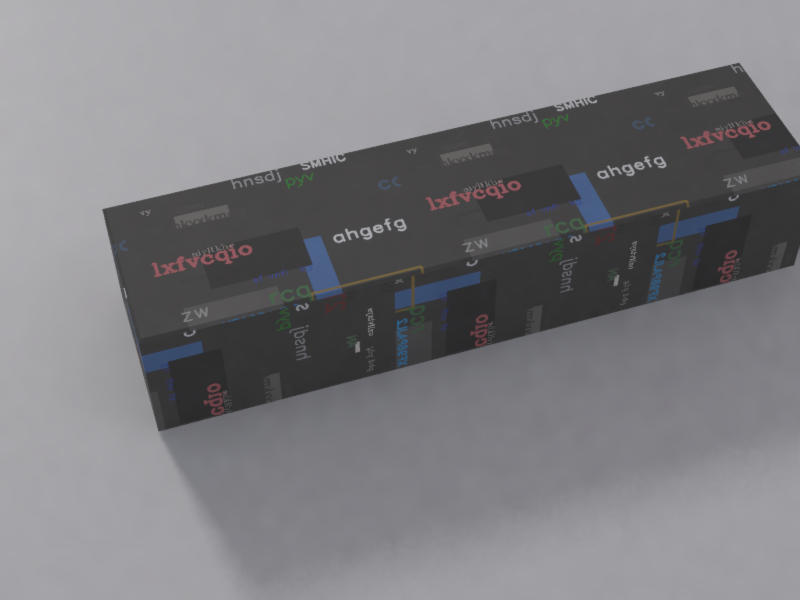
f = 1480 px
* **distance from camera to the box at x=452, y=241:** 0.369 m
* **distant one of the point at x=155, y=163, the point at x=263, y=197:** The point at x=155, y=163
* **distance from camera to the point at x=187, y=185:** 0.435 m
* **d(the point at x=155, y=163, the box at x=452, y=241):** 0.115 m
